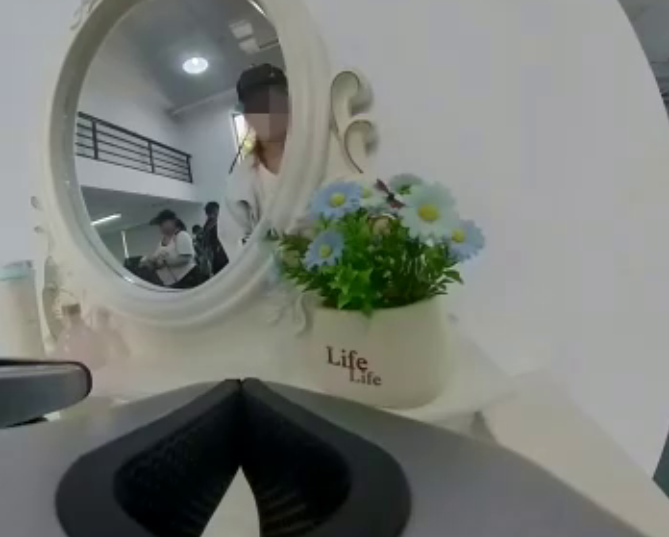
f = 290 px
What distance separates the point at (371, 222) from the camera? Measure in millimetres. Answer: Depth: 213 mm.
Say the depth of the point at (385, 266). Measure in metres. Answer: Maybe 0.220 m.
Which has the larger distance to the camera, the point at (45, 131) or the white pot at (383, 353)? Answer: The farther one is the point at (45, 131).
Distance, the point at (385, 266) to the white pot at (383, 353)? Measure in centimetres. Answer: That's roughly 6.4 cm.
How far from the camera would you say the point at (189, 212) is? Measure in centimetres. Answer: Roughly 37.1 cm from the viewpoint.
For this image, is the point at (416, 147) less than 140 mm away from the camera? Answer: no
